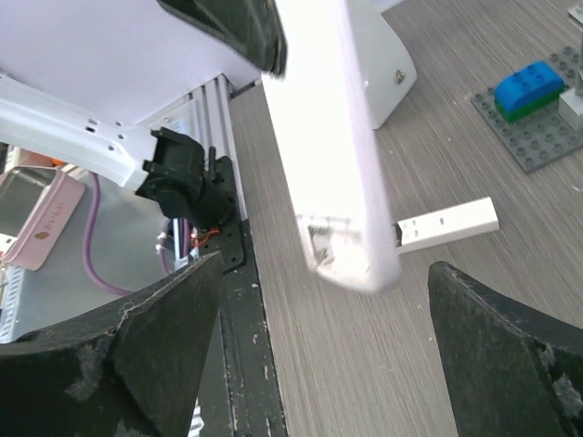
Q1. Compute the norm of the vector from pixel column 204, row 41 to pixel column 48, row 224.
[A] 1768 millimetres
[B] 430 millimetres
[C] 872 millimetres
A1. [B] 430 millimetres

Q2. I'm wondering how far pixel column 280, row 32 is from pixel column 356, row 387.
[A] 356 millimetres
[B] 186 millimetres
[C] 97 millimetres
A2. [A] 356 millimetres

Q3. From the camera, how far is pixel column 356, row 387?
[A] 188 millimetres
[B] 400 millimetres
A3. [B] 400 millimetres

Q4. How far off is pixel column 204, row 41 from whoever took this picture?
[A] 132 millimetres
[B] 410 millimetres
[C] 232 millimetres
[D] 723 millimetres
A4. [D] 723 millimetres

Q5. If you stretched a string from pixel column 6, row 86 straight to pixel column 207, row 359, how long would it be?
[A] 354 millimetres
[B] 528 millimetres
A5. [A] 354 millimetres

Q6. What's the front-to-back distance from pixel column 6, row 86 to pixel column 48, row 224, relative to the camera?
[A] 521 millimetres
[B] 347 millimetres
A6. [B] 347 millimetres

